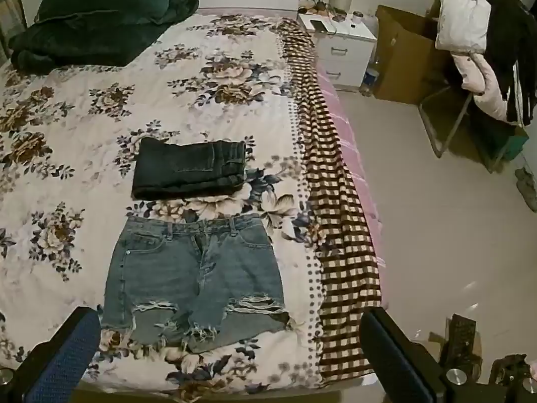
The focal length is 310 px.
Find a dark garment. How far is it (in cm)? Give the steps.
Location: (208, 168)
Opposite edges: (135, 167), (245, 173)
Apparent size = sqrt((245 - 135)^2 + (173 - 167)^2) = 110 px
Actual size ≈ 30.0 cm
Distance from the camera = focal length * actual size / apparent size = 310 * 30.0 / 110 = 84.5 cm
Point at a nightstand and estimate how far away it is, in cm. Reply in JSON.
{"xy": [342, 49], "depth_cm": 152.3}
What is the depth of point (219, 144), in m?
0.836
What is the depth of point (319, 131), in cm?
91.5
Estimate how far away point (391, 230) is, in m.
1.303
